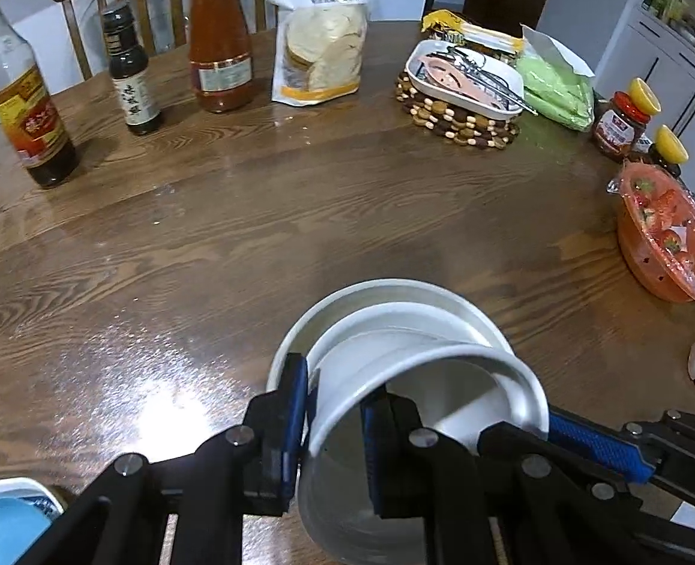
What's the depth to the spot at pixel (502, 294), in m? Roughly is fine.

0.28

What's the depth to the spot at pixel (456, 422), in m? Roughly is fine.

0.13

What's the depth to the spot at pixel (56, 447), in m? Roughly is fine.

0.18

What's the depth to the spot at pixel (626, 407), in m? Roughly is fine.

0.24

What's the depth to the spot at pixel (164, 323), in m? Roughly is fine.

0.24

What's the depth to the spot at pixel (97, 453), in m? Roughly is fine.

0.19

